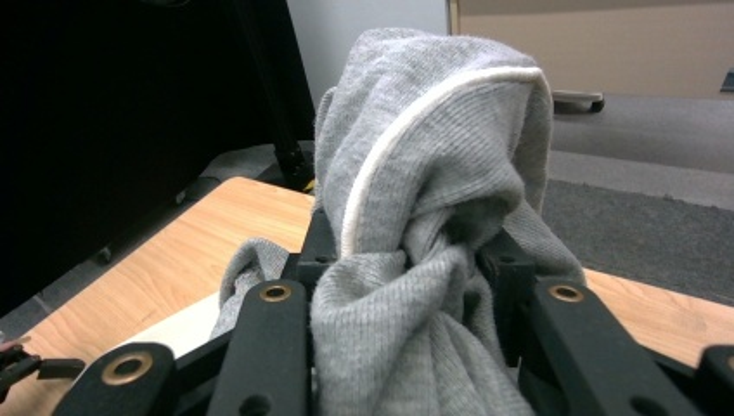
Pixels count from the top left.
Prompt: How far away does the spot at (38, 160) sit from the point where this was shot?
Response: roughly 1269 mm

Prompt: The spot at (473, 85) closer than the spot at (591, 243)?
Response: yes

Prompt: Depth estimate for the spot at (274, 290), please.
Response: roughly 74 mm

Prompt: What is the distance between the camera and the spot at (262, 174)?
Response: roughly 1865 mm

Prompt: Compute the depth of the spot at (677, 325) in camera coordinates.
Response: roughly 350 mm

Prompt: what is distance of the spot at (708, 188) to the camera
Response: roughly 1241 mm

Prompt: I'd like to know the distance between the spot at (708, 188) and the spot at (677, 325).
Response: roughly 1242 mm

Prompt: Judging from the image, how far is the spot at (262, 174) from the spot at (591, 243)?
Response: roughly 1430 mm

